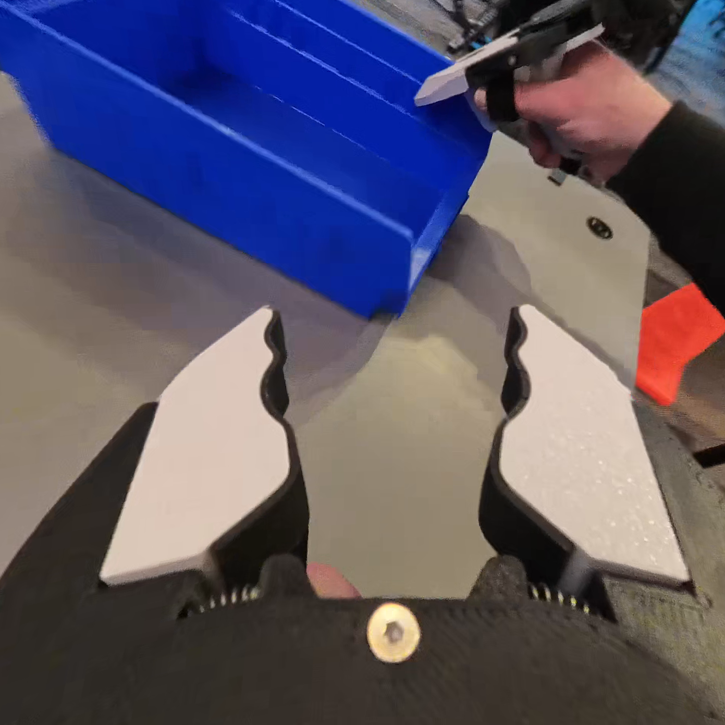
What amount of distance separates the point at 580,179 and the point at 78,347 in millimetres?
545

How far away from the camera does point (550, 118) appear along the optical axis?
29.7 cm

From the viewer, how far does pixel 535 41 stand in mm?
266

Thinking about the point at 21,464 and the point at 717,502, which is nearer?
the point at 717,502

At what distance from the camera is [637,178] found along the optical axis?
0.942 feet

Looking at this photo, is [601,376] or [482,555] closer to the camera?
[601,376]

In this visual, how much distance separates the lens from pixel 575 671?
4.6 cm

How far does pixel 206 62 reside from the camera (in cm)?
40.4

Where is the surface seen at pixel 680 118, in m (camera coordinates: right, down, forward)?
(0.218, -0.167, 0.261)

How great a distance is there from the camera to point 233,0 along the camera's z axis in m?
0.358

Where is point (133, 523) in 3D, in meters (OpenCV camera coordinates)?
(-0.035, 0.025, 0.069)

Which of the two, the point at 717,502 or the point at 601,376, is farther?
the point at 601,376

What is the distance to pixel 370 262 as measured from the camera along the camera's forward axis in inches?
9.92

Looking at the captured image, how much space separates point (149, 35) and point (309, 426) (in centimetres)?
34.2

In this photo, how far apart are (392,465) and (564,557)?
8.08 inches

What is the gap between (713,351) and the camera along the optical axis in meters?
1.526

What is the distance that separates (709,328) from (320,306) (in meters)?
1.335

